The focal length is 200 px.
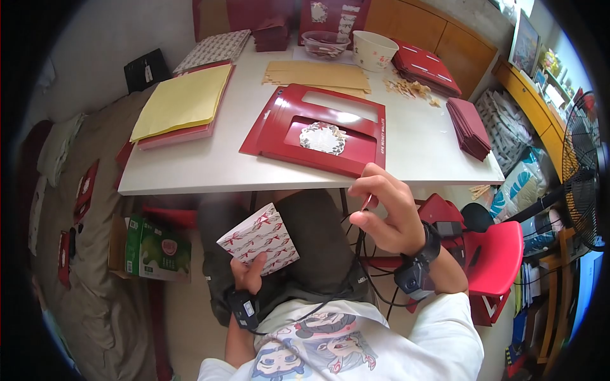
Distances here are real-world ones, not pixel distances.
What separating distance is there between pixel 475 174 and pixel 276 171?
1.411ft

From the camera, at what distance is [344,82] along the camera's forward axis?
0.41m

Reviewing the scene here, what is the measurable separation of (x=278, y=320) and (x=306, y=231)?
18.2cm

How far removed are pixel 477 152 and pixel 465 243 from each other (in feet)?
1.20

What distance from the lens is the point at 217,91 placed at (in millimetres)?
307

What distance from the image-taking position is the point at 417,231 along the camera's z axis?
0.18m

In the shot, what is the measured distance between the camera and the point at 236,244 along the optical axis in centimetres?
22.9

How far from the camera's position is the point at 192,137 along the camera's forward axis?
282mm

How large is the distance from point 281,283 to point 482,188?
1.32m

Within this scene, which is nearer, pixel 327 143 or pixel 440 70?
pixel 327 143

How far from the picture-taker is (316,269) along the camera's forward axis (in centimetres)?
34.7

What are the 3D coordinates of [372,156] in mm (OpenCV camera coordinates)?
(95, -56, 294)

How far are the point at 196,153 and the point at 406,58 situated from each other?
0.62 meters

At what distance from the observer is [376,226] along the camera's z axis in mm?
162

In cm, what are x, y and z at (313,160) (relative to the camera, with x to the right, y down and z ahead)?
(0.2, -4.8, 28.7)

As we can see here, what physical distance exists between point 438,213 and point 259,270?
0.62 m

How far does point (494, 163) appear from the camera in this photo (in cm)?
35.4

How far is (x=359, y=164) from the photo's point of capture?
0.937 feet

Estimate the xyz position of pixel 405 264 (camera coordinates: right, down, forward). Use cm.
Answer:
(11.2, 8.6, 20.5)

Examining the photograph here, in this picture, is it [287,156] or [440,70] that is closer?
[287,156]
